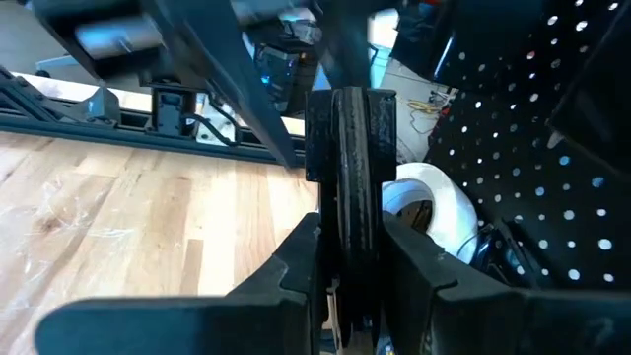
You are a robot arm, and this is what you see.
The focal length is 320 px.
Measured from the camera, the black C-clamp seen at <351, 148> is 0.084 metres away.
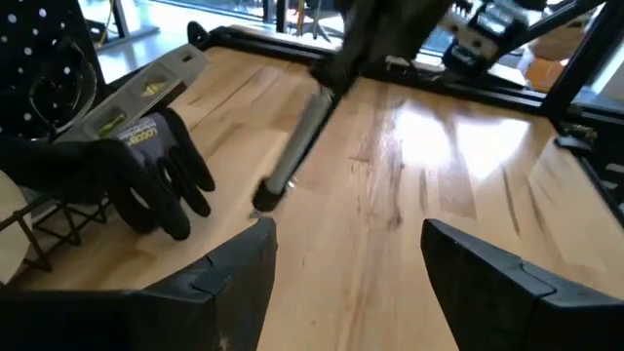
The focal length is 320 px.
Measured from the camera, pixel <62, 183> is 0.237 metres away.
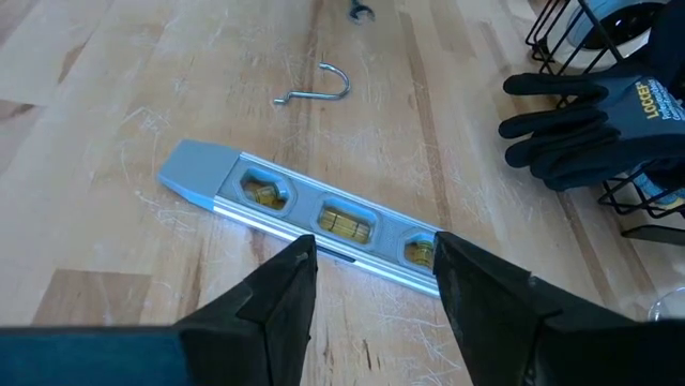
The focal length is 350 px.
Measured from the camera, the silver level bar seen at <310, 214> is 0.208 metres away.
